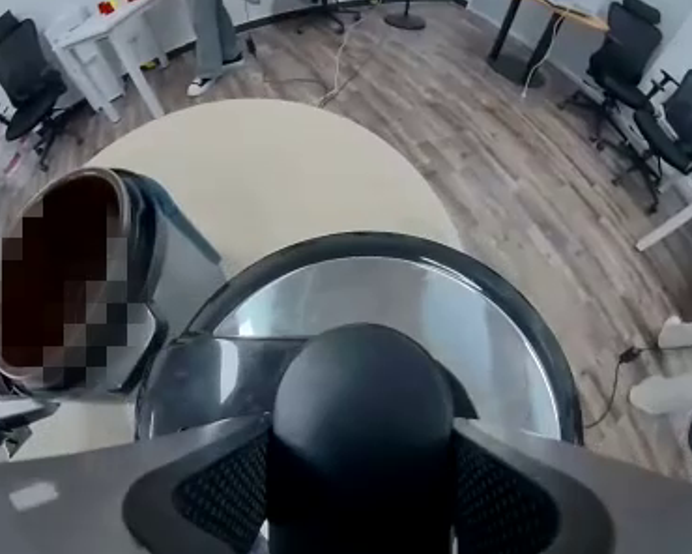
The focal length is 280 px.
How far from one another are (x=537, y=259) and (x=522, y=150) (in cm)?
82.7

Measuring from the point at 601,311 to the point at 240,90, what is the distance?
2.695 metres

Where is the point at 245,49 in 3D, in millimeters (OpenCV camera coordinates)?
(-908, -2010, 2073)

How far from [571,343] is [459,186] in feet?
3.283

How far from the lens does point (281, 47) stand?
2049mm

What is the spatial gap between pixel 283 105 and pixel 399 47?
2.248 m

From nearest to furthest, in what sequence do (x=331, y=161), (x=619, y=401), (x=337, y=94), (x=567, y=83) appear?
(x=331, y=161)
(x=619, y=401)
(x=337, y=94)
(x=567, y=83)

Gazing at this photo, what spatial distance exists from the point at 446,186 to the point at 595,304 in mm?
1040

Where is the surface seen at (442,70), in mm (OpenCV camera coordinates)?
(751, -1683, 1925)

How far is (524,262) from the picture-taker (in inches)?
49.77

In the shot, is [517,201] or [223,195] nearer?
[223,195]

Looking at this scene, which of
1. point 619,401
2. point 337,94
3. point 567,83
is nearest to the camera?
point 619,401

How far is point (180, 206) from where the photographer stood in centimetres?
49.1

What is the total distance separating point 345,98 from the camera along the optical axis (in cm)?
172.6

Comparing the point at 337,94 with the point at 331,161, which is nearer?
the point at 331,161

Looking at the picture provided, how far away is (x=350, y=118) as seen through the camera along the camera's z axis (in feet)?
5.380

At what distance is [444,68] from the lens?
76.42 inches

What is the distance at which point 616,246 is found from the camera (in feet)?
4.357

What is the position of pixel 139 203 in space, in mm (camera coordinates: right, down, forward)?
(-193, -70, 230)

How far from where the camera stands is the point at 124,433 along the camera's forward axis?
326 millimetres

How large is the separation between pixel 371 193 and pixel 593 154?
2.333 m

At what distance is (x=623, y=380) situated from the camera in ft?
3.341

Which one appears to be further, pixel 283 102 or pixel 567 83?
pixel 567 83
